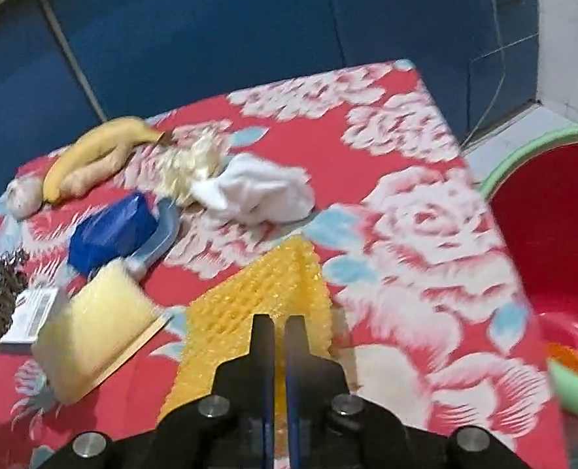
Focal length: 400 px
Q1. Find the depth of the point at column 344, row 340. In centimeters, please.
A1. Approx. 20.4 centimeters.

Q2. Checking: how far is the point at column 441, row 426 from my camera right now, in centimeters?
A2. Approx. 15.8 centimeters.

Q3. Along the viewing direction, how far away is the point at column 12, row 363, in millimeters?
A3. Approx. 245 millimeters.

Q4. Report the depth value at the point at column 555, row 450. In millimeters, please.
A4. Approx. 131 millimeters.

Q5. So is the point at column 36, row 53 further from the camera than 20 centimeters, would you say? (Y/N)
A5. Y.

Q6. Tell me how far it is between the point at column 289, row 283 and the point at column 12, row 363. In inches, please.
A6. Approx. 9.5 inches.

